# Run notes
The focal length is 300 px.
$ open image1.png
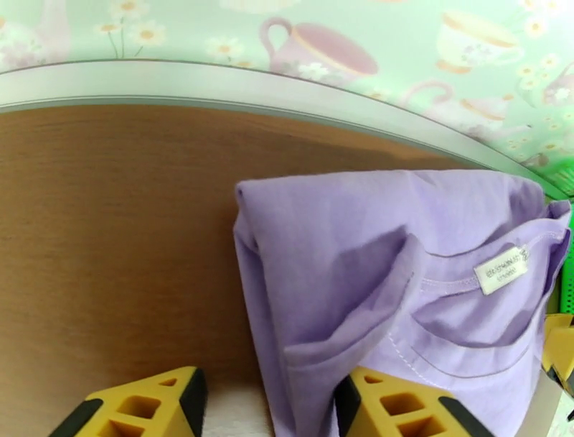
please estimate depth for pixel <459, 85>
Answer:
About 14.1 cm.
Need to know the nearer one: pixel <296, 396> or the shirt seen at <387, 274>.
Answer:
Pixel <296, 396> is closest.
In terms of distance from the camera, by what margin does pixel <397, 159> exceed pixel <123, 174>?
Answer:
I'd say 4.7 cm.
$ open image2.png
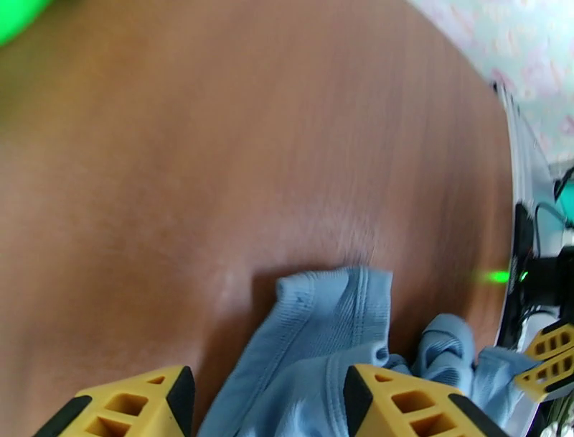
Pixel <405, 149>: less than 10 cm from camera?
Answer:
Nope.
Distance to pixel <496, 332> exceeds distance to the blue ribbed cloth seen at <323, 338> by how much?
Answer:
The gap is 9.8 cm.
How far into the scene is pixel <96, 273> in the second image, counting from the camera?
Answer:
Looks like 11.4 cm.
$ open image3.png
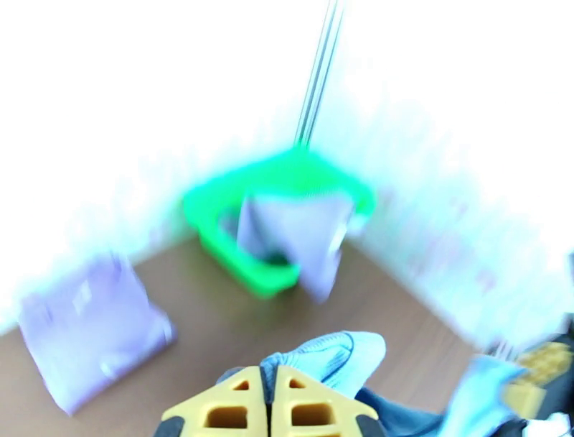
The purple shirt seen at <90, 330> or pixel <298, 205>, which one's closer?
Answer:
The purple shirt seen at <90, 330>.
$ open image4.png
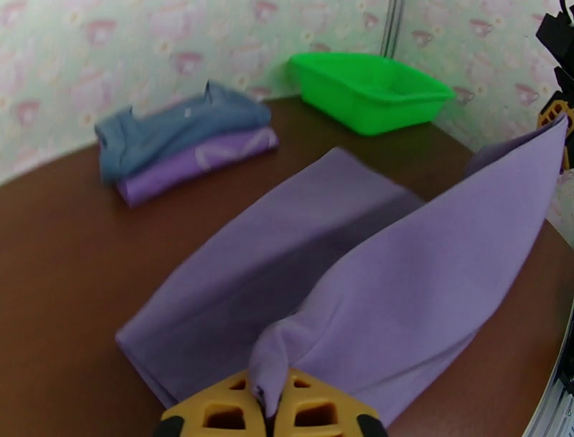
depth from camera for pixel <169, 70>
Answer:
I'd say 47.2 cm.
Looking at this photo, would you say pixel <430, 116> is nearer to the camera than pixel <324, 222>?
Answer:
Nope.
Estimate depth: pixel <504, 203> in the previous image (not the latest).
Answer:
Estimated at 46.2 cm.
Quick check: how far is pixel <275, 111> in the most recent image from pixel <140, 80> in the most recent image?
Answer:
It comes to 26.6 cm.
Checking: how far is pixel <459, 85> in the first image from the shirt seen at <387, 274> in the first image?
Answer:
About 12.9 cm apart.
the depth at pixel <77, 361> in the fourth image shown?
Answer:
It's about 20.2 cm away.
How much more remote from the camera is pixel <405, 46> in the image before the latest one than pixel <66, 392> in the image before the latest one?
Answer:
Depth difference is 19.5 cm.
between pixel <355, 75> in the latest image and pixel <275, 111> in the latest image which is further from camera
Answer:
Pixel <355, 75> in the latest image sits farther back.
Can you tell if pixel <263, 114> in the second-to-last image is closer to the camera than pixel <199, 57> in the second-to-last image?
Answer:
Nope.
